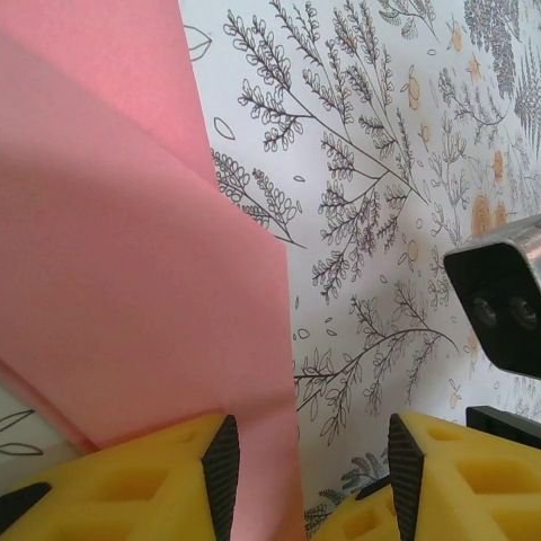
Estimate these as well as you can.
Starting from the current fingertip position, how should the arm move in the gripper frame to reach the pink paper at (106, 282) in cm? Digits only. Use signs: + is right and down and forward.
-3.6, -3.7, -0.3
